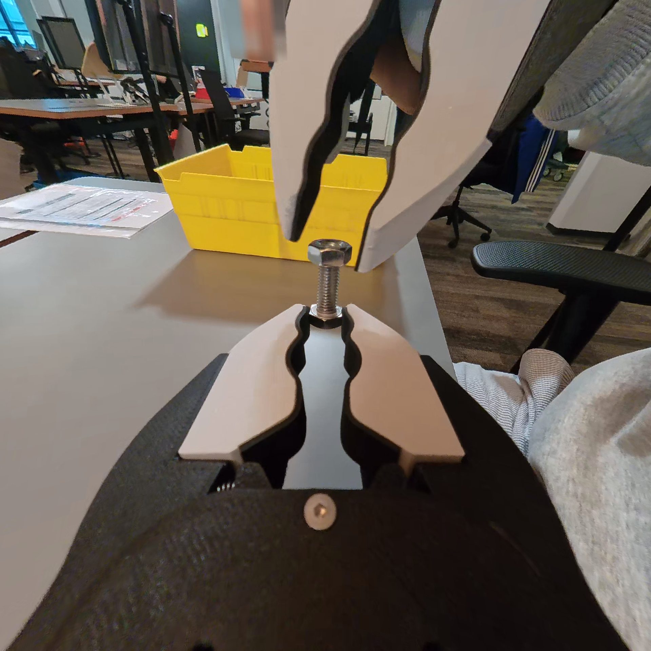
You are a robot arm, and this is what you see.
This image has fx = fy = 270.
more remote of the yellow bin located at (225, 197) and the surface at (55, 376): The yellow bin located at (225, 197)
depth difference (the grey table located at (105, 317) farther than the nut located at (324, 316)): 149 millimeters
real distance the grey table located at (105, 317) to the surface at (514, 235): 2950 millimeters
the bolt located at (327, 278) z distance from camera: 117 millimeters
farther item, the surface at (514, 235) vs the surface at (101, 230): The surface at (514, 235)
the bolt located at (327, 278) to the yellow bin located at (225, 197) dist: 276 millimeters
the nut located at (324, 316) ↔ the surface at (55, 376) distance: 240 millimeters
